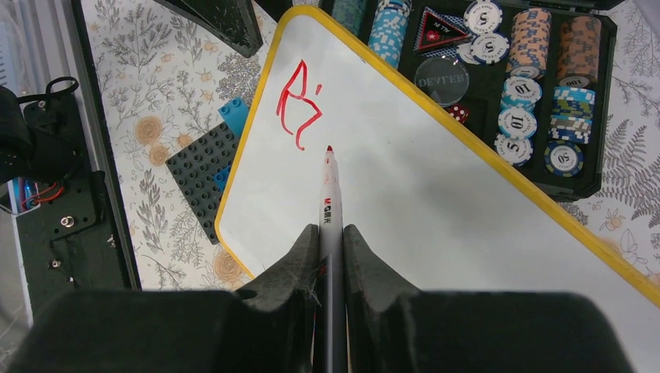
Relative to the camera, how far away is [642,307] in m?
0.17

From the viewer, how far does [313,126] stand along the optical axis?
9.42 inches

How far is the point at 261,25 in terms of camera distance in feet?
1.52

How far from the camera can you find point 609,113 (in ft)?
1.30

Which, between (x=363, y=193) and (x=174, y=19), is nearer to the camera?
(x=363, y=193)

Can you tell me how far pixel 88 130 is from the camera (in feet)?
1.51

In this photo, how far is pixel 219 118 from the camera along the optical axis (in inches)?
17.52

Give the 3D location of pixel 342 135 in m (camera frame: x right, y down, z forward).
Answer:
(0.007, -0.037, 0.227)

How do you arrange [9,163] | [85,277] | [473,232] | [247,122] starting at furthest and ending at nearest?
[85,277] > [9,163] > [247,122] > [473,232]

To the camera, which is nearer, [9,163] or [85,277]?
[9,163]

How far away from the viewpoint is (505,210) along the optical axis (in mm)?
184

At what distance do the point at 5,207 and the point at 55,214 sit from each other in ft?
0.28

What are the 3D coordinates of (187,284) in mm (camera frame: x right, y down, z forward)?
(-176, 114, 407)

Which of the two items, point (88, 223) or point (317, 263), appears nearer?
point (317, 263)

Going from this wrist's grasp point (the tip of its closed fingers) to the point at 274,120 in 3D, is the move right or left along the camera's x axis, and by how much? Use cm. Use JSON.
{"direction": "left", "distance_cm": 4.4}

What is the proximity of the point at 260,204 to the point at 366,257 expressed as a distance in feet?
0.73

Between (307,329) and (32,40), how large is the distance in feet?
2.15

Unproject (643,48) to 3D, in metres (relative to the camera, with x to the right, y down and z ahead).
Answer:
(0.379, -0.174, 0.408)

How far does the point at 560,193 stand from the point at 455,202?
0.707ft

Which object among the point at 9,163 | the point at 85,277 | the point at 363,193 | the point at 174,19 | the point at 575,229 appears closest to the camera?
the point at 575,229

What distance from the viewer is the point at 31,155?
0.37 meters

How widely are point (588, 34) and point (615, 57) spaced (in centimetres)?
10.1

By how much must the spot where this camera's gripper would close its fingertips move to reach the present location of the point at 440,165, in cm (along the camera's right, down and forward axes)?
(6.3, -3.3, 4.6)

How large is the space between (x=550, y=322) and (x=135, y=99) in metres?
0.54

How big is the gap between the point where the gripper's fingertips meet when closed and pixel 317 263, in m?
0.03

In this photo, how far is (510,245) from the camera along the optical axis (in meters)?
0.19

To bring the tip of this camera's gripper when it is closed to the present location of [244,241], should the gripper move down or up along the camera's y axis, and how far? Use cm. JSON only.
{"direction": "down", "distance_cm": 3.5}
